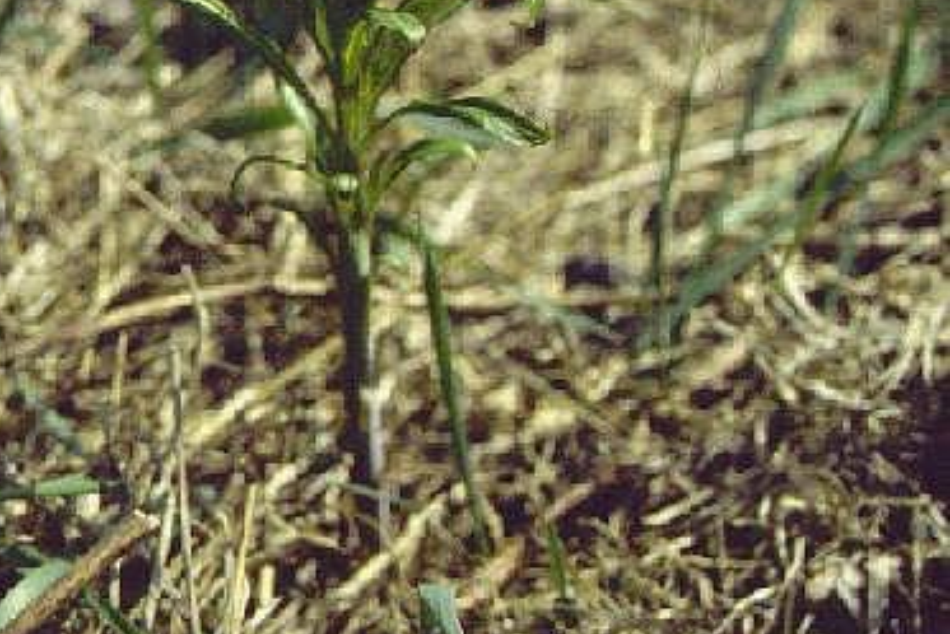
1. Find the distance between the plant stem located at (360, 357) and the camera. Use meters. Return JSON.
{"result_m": 0.453}
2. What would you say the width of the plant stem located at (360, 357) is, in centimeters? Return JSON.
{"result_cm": 0.6}
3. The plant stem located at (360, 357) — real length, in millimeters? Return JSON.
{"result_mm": 63}
